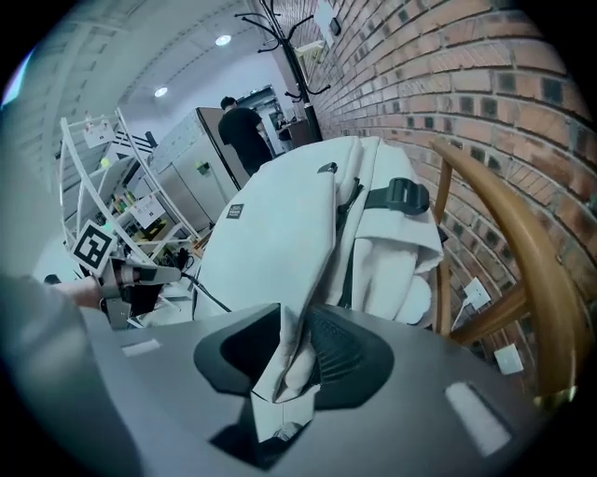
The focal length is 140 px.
1. Which of these two is further from the camera: the surface at (297,156), the surface at (200,153)? Reply in plain English.
Looking at the surface at (297,156) and the surface at (200,153), the one further back is the surface at (200,153).
2. In this picture, how far from the camera is the surface at (259,196)? Measure in meters. Reply in plain English.
From the look of it, the surface at (259,196) is 0.21 metres from the camera.
3. camera to the surface at (309,220) distance pls
Measure in meters. Reply in plain English.
From the lens, the surface at (309,220) is about 0.13 metres away.
4. Which is closer: the surface at (177,197), the surface at (352,251)? Reply in plain English.
Between the surface at (352,251) and the surface at (177,197), the nearer to the camera turns out to be the surface at (352,251).
5. What is the depth value of the surface at (305,216)? Measure in meters. Reply in plain English.
Seen from the camera, the surface at (305,216) lies at a depth of 0.14 metres.
6. dist the surface at (200,153) to the surface at (177,197)? Measure in meters. Reply in plain English.
A string stretched from the surface at (200,153) to the surface at (177,197) would measure 1.03 metres.
